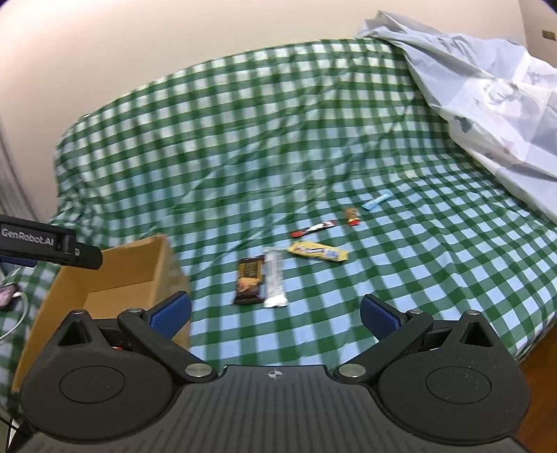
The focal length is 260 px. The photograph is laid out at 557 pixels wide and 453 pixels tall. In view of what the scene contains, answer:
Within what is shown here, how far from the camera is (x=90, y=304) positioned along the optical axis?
46.7 centimetres

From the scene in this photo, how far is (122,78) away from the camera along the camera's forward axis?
671mm

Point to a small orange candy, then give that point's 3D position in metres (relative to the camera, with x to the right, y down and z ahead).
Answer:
[352, 216], at (0.178, -0.039, 0.589)

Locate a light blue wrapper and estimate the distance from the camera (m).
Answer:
(375, 201), 0.622 m

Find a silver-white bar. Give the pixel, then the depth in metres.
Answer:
(273, 280), 0.477 metres

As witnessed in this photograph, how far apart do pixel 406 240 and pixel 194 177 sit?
0.56 m

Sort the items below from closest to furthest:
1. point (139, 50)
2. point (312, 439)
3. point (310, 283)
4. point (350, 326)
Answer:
point (312, 439) < point (350, 326) < point (310, 283) < point (139, 50)

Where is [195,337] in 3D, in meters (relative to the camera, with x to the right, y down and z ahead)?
(-0.137, 0.179, 0.411)

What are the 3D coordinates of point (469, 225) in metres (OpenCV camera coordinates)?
(0.443, -0.016, 0.475)

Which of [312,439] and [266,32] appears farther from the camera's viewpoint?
[266,32]

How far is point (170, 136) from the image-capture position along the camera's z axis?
0.65 meters

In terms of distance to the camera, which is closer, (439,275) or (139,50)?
(439,275)

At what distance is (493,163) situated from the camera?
0.55 m

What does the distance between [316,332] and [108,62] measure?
102.2 centimetres

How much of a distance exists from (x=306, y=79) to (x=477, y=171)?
23.99 inches

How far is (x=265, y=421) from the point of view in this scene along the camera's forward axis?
41mm

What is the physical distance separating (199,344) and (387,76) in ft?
2.85

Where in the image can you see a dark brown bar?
(250, 278)

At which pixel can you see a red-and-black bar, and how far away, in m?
(314, 228), 0.581 m

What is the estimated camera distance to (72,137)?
604mm

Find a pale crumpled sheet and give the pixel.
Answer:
[487, 91]

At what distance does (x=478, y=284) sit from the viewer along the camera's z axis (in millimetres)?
355

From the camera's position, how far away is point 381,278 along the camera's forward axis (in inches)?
17.01
